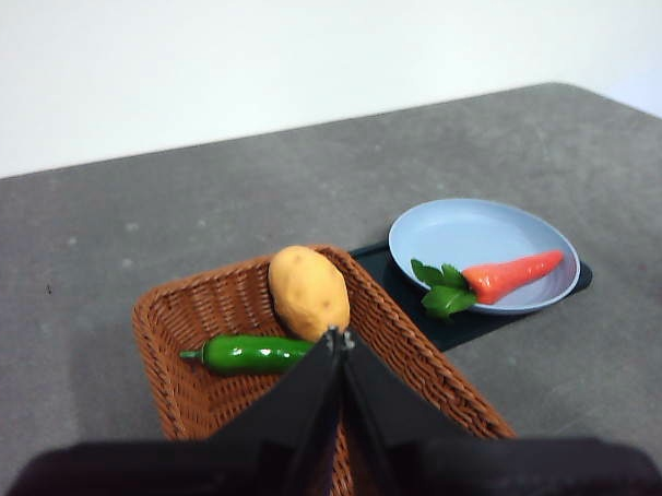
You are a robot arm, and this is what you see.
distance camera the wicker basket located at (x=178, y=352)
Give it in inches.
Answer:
15.9 inches
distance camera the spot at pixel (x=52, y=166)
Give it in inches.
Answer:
27.8 inches
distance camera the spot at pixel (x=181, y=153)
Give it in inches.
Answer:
29.8 inches
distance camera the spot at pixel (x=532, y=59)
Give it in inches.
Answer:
40.9 inches
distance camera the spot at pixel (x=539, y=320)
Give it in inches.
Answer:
19.3 inches
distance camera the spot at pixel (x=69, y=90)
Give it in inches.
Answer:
26.0 inches
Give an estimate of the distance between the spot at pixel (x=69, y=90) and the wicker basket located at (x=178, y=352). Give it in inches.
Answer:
17.6 inches
